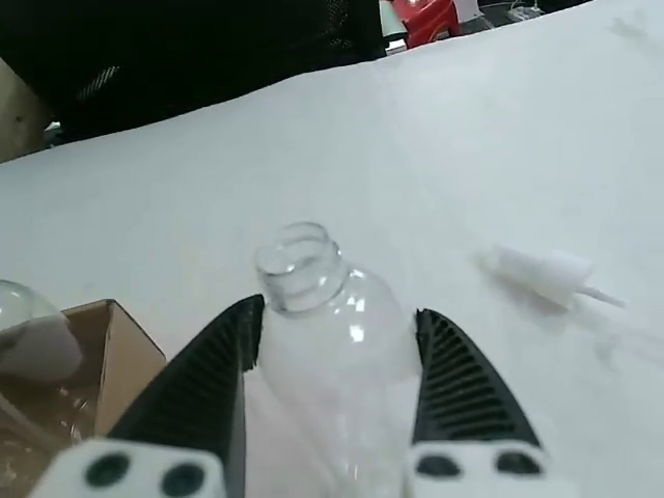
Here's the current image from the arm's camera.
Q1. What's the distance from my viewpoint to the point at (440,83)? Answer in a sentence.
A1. Seen from the camera, the point at (440,83) lies at a depth of 39.5 centimetres.

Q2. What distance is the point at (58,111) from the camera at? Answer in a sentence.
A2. Measured from the camera, the point at (58,111) is 59.4 centimetres away.

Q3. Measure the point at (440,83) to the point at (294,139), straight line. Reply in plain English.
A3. Straight-line distance, the point at (440,83) to the point at (294,139): 13.2 centimetres.

